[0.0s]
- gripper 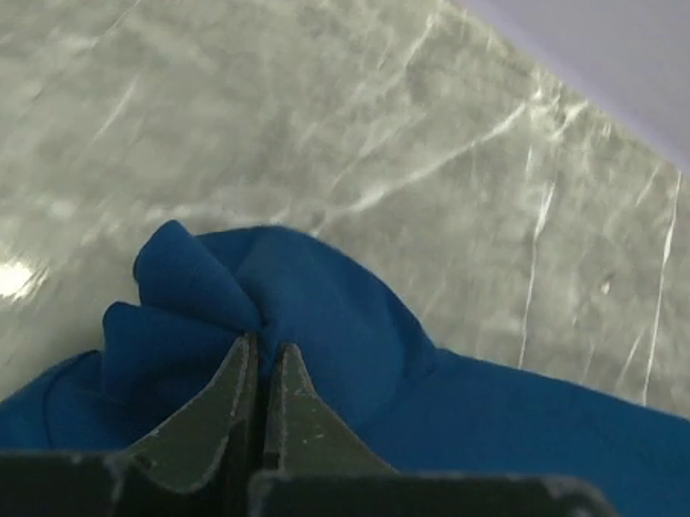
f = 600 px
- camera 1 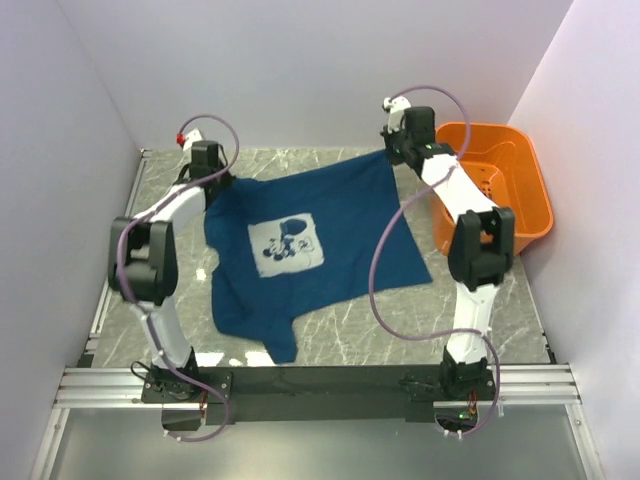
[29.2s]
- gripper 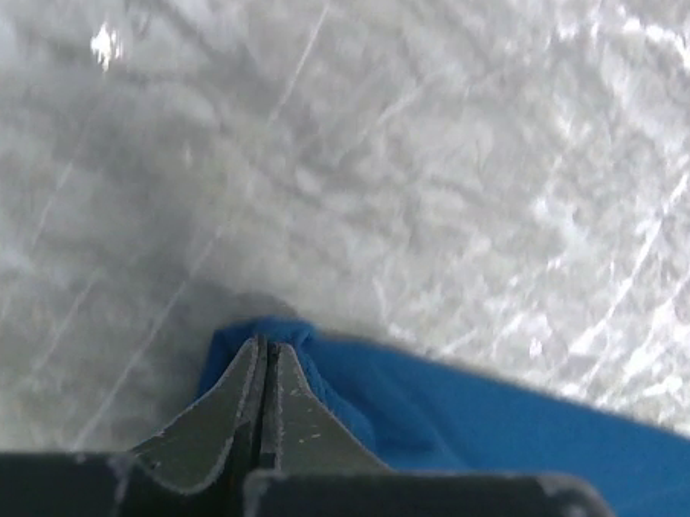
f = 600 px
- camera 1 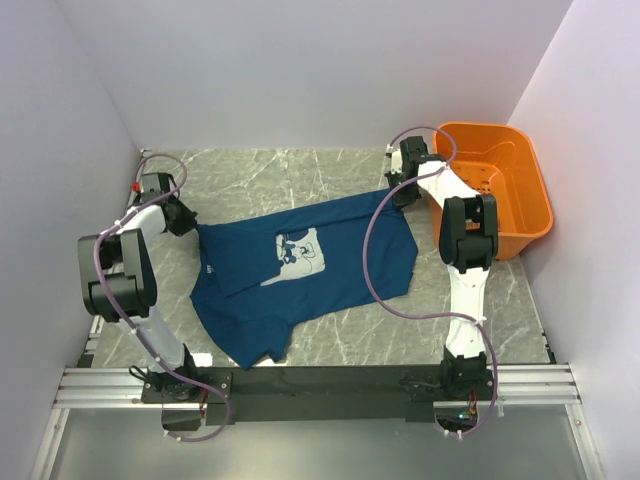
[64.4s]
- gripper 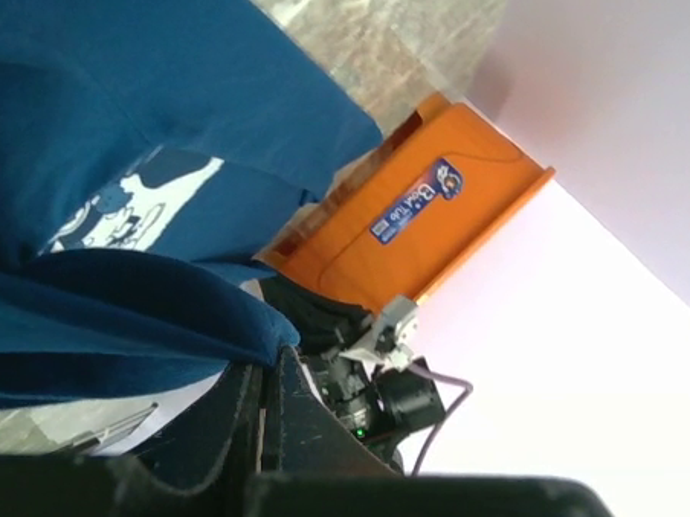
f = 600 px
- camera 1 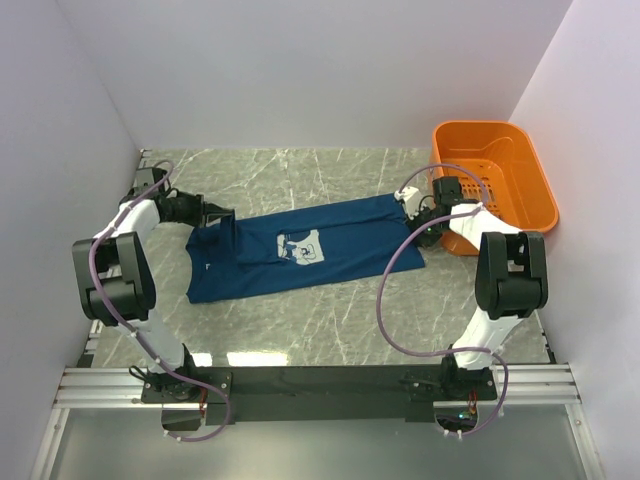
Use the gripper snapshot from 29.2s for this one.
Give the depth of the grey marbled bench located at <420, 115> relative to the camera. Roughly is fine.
~0.19 metres
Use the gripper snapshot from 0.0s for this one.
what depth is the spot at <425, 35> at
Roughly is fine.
~0.31 metres
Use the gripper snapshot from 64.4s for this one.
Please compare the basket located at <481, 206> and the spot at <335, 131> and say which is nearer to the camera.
the spot at <335, 131>
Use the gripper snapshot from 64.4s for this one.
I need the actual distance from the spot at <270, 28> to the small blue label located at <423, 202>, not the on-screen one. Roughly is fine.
~0.43 metres
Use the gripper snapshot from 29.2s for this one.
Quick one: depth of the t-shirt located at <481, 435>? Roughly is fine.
~0.24 metres
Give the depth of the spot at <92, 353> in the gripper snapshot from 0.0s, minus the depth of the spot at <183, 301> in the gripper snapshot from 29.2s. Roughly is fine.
0.04 metres
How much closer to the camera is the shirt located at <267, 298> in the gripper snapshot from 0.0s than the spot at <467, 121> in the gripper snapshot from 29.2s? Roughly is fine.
0.03 metres
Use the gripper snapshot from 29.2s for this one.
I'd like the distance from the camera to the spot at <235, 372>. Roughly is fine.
~0.12 metres
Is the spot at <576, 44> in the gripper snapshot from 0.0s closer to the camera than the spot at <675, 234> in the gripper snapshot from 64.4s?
yes
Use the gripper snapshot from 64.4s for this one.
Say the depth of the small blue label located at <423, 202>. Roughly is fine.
~0.70 metres
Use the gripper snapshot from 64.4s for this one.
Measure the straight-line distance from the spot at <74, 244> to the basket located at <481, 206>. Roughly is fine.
~0.49 metres
